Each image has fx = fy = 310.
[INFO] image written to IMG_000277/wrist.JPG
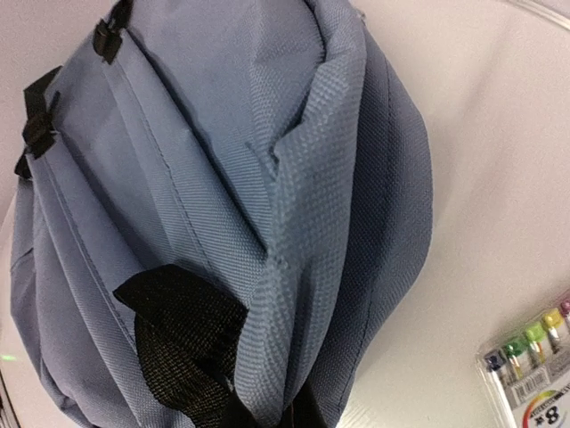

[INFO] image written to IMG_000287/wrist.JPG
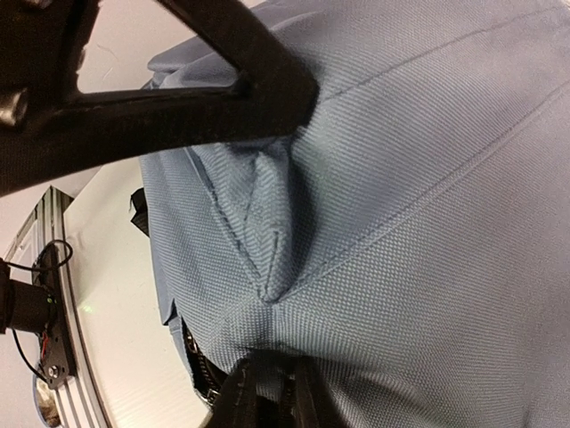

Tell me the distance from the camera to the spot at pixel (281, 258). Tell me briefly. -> Looks like 3.1 inches.
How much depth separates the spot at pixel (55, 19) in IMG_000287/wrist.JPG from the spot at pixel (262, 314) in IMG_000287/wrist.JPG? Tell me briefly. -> It's 1.8 inches deeper.
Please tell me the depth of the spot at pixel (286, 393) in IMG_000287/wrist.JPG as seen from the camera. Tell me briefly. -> The depth is 3.3 inches.
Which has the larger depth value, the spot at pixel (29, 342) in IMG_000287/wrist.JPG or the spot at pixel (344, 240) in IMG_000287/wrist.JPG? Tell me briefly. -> The spot at pixel (29, 342) in IMG_000287/wrist.JPG sits farther back.
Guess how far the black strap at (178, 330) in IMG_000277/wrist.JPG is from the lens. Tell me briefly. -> About 4.5 inches.
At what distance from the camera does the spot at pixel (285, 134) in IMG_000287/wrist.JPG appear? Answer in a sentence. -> The camera is 3.0 inches from the spot at pixel (285, 134) in IMG_000287/wrist.JPG.
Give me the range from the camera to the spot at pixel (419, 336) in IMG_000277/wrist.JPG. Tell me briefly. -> It's 5.3 inches away.
